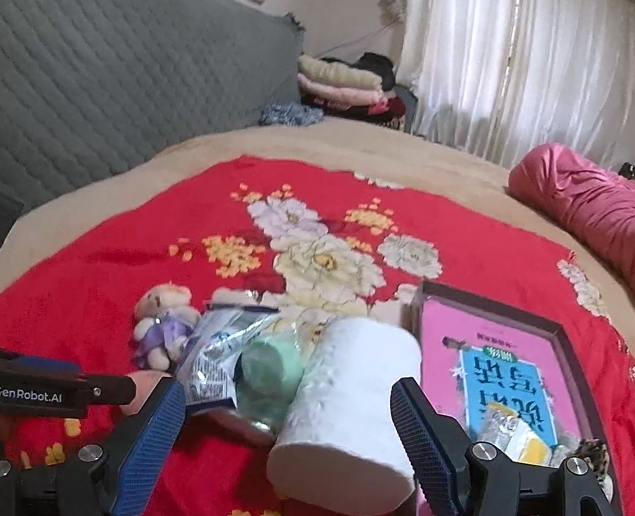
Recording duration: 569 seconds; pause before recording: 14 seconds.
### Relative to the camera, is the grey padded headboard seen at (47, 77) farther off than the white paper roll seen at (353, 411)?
yep

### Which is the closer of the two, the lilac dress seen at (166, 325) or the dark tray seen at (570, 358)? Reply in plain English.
the lilac dress

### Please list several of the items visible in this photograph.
Plush toy, white roll, box, plastic packages, curtains

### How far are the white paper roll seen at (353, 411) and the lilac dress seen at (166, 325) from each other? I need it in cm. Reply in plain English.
I'd say 17.6 cm.

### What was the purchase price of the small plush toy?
The price of the plush toy cannot be determined from the photograph.

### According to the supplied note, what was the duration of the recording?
569 seconds

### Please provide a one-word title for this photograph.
Bedroom

